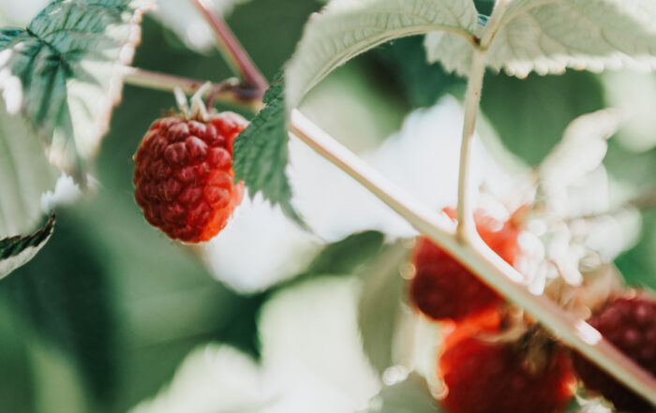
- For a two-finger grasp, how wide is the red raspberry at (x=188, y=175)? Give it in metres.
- 0.019 metres
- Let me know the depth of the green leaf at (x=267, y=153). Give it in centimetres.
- 14.6 centimetres
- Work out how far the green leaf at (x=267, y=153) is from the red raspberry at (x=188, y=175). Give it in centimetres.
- 3.9 centimetres
